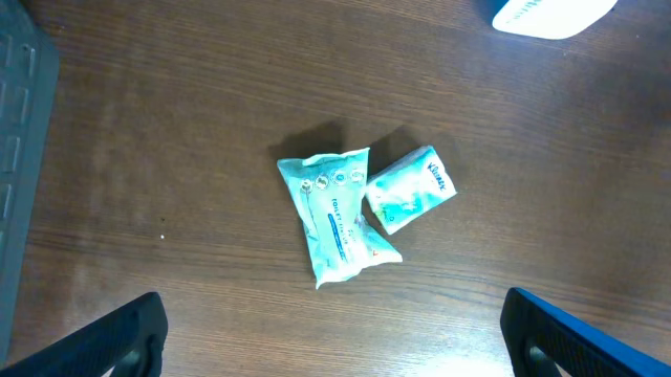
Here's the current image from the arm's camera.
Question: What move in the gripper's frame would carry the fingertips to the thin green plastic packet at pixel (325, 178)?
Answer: Left by 0.9 centimetres, down by 4.9 centimetres and forward by 19.8 centimetres.

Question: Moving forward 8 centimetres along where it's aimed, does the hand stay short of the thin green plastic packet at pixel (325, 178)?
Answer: Yes.

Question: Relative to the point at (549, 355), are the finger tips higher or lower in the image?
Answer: Higher.

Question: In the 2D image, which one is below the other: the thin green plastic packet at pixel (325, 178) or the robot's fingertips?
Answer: The robot's fingertips.

